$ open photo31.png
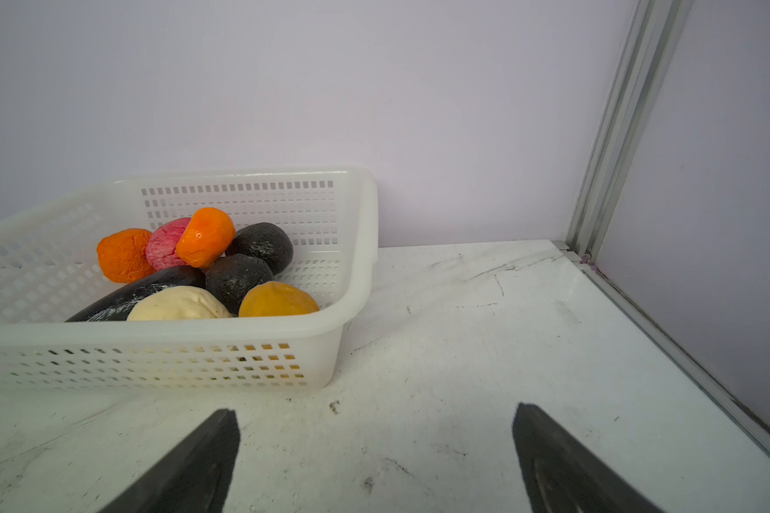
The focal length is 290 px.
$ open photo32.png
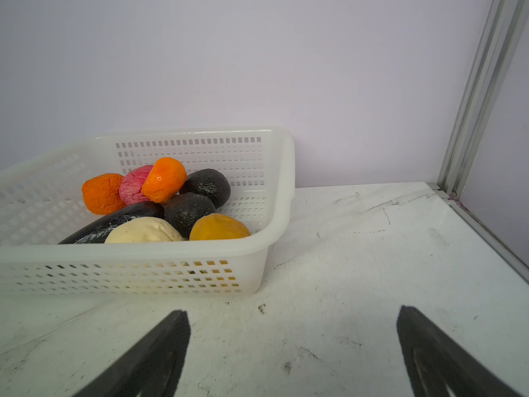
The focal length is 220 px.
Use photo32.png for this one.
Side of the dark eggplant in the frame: left.
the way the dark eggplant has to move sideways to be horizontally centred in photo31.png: right.
